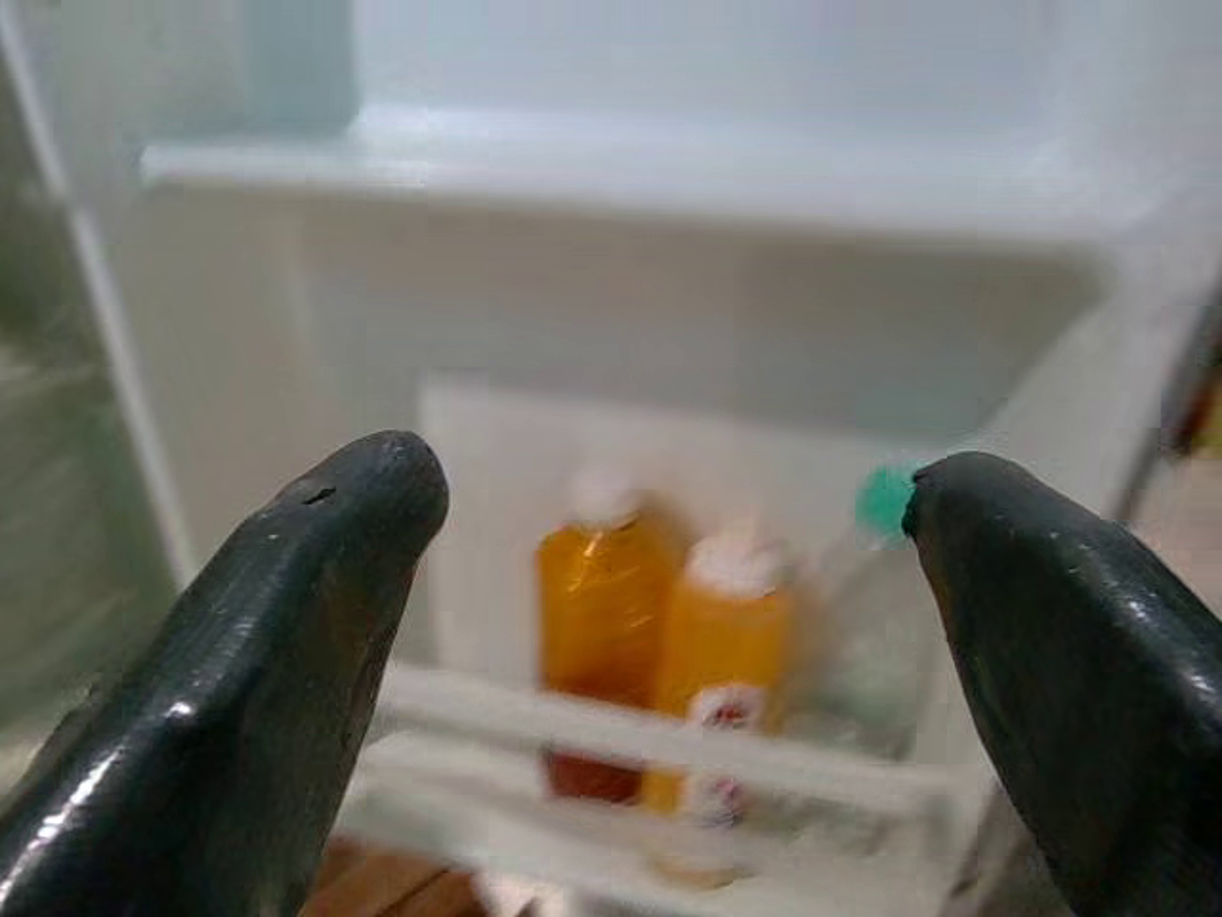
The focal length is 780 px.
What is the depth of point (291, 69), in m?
0.280
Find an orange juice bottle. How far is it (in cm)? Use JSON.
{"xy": [608, 568], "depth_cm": 32.7}
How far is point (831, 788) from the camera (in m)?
0.314
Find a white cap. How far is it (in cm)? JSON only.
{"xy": [604, 495], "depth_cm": 33.0}
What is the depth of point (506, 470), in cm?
36.2
